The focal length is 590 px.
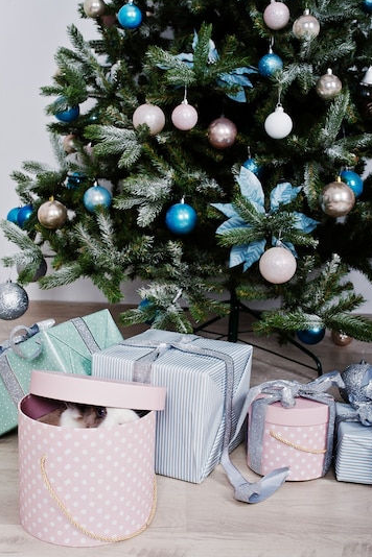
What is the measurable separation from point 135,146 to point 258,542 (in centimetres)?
87

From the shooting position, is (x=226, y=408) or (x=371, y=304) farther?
(x=371, y=304)

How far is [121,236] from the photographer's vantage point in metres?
1.42

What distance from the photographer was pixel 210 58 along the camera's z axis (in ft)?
4.40

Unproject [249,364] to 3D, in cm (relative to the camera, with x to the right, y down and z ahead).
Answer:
(13, 17, 120)

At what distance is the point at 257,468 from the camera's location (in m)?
1.11

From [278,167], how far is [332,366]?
0.61m

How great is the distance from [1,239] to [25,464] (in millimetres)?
1397

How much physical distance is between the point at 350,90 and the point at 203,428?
95 cm

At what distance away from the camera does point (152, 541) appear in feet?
2.95

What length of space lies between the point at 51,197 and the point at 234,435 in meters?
0.75

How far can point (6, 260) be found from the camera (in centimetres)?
146

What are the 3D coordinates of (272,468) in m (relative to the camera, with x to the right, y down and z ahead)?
(0.16, 0.35, 1.08)

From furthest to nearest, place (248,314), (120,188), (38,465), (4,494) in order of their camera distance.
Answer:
1. (248,314)
2. (120,188)
3. (4,494)
4. (38,465)

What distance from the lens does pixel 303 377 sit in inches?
62.7

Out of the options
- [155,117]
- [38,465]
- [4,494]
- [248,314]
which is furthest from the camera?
[248,314]

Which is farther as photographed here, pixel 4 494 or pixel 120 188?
pixel 120 188

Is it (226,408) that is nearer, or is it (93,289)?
(226,408)

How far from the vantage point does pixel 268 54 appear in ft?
4.35

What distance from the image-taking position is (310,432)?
3.49 ft

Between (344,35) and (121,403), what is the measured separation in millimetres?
953

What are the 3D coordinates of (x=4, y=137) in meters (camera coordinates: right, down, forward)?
(-0.63, -0.49, 2.07)

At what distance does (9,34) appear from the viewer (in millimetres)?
2006
